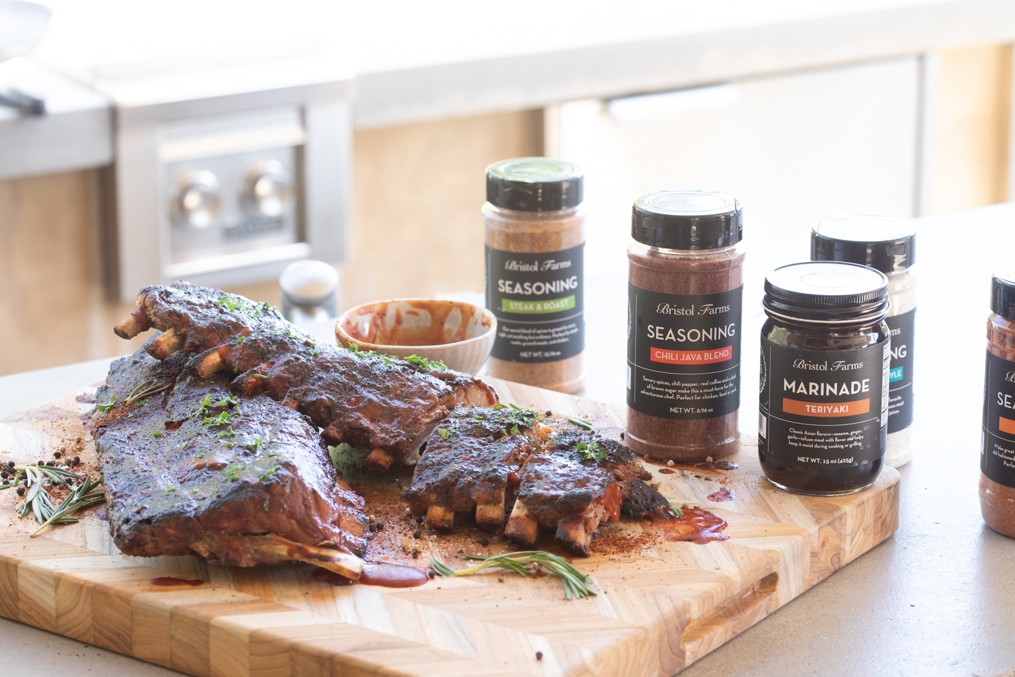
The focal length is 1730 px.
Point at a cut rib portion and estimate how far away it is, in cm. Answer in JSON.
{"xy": [306, 370], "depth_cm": 98.0}
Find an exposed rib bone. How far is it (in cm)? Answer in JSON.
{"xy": [307, 554], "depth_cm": 84.3}
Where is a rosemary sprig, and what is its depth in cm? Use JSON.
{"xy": [525, 568], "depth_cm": 85.9}
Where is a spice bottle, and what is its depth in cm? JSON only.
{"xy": [685, 325], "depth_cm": 95.0}
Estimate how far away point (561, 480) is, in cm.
88.6
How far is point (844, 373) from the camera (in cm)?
89.2
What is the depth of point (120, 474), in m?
0.89
